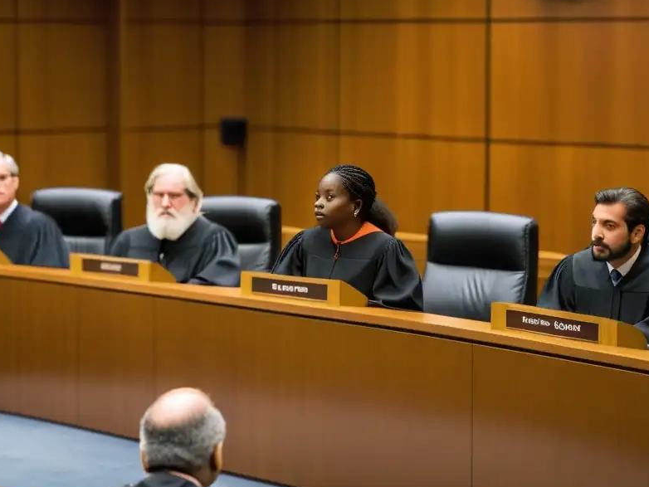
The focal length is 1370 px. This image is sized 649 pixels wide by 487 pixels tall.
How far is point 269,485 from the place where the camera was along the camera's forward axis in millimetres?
5230

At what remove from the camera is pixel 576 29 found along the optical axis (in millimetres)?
7473

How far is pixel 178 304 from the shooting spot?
5465 millimetres

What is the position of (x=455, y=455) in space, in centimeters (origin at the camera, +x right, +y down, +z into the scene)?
(45, 73, 469)

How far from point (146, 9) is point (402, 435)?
4.72 m

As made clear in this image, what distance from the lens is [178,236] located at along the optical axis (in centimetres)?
624

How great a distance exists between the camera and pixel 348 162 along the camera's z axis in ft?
28.2

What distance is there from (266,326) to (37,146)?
387 centimetres

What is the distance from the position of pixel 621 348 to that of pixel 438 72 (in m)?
4.06

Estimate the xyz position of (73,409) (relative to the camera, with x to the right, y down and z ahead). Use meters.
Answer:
(-1.09, 0.72, 5.94)

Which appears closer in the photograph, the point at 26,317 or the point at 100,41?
the point at 26,317

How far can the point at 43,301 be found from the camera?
596cm

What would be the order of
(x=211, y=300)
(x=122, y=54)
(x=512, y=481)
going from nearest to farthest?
(x=512, y=481), (x=211, y=300), (x=122, y=54)

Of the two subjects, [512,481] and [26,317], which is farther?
[26,317]

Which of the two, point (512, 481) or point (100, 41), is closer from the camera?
point (512, 481)

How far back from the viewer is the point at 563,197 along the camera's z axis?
25.0ft

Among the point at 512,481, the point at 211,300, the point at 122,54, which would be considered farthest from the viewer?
the point at 122,54

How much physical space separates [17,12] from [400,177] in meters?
2.57

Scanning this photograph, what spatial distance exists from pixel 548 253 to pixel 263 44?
100 inches

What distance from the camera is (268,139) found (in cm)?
903

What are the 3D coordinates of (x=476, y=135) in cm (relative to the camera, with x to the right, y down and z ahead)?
(89, -63, 798)

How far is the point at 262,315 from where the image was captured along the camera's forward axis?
17.0 ft

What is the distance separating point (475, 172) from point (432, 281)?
7.29ft
